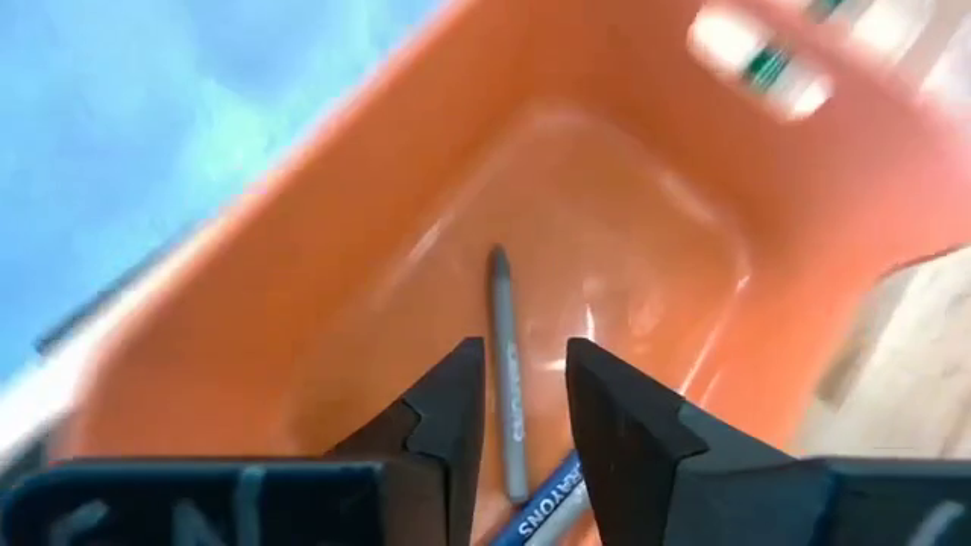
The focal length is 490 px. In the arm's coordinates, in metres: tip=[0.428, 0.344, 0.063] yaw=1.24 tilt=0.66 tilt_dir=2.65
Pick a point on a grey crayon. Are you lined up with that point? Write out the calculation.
Grey crayon: at (505, 364)
Spot straight below the gripper: (495, 386)
Error right in the picture: about 0.004 m
Error up in the picture: about 0.008 m
Picture right, in the arm's axes = (cos(yaw), sin(yaw)) = (cos(1.24), sin(1.24)) = (0.325, 0.946)
Picture up, in the arm's axes = (-sin(yaw), cos(yaw)) = (-0.946, 0.325)
Move = error right * picture right + error up * picture up = 0.004 * (0.325, 0.946) + 0.008 * (-0.946, 0.325) = (-0.006, 0.006) m
Target = tip + move = (0.428, 0.344) + (-0.006, 0.006) = (0.422, 0.350) m
Length of the move = sqrt((-0.006)^2 + 0.006^2) = 0.008 m
Lined up (within 0.02 m)? 0.008 < 0.02, so yes
